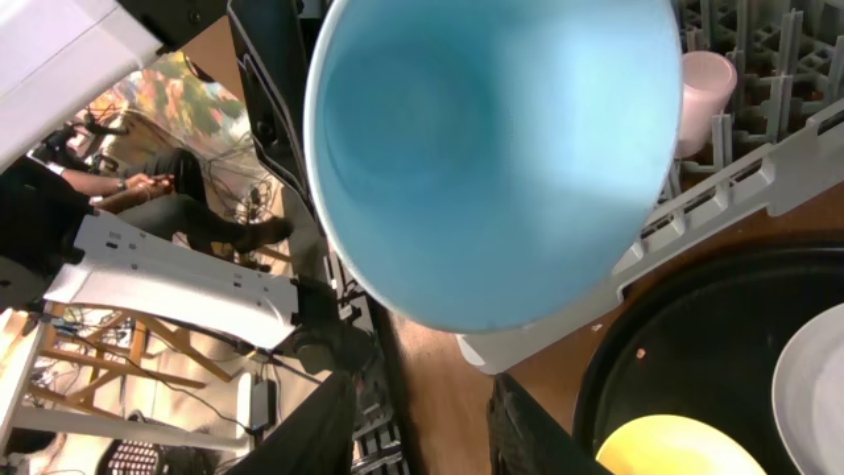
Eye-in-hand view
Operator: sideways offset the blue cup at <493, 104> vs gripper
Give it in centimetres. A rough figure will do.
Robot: Right by 2 centimeters
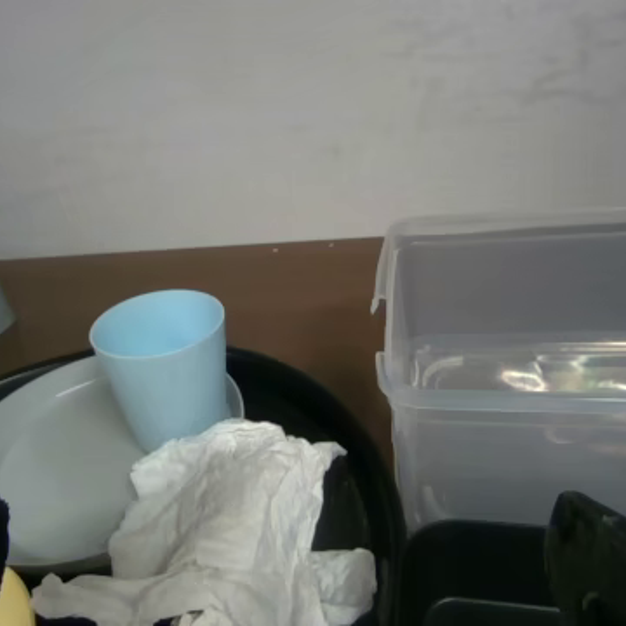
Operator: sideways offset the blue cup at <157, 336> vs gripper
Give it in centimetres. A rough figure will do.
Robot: Left by 7 centimeters
